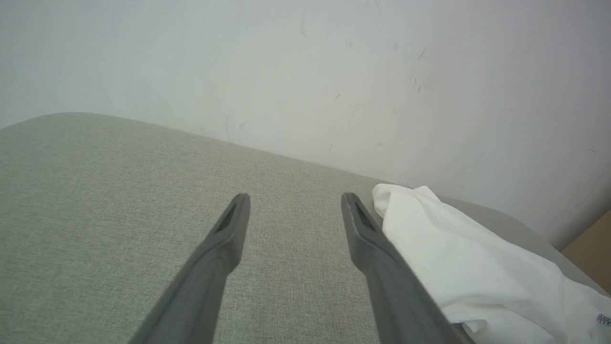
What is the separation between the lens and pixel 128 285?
170 millimetres

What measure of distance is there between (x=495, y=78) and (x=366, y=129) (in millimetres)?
319

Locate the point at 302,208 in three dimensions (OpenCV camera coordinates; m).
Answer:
(-0.001, 0.052, 0.304)

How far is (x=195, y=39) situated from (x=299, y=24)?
0.208 meters

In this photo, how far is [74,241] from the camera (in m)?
0.183

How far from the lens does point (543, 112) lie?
0.583 metres

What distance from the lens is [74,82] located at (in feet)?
1.595

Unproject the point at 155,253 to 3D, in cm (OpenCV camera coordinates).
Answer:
(-12.4, 7.2, 19.5)

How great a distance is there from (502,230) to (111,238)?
0.624 metres

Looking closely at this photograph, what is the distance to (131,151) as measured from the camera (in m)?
0.315

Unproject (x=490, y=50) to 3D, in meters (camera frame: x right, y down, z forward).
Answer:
(0.417, -0.260, 0.504)

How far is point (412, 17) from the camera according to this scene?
466 mm

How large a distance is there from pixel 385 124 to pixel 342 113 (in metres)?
0.116

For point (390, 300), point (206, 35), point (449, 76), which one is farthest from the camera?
point (449, 76)

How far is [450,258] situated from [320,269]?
0.126 meters

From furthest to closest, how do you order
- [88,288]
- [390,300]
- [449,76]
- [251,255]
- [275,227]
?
[449,76] > [275,227] > [251,255] > [88,288] > [390,300]

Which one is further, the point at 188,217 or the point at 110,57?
the point at 110,57

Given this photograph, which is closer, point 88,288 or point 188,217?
point 88,288

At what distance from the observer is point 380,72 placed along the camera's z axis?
517 millimetres

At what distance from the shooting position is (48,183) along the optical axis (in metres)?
0.226

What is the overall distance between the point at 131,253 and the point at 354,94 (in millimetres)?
495

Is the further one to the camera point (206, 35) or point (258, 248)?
point (206, 35)

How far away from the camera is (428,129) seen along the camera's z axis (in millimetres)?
593
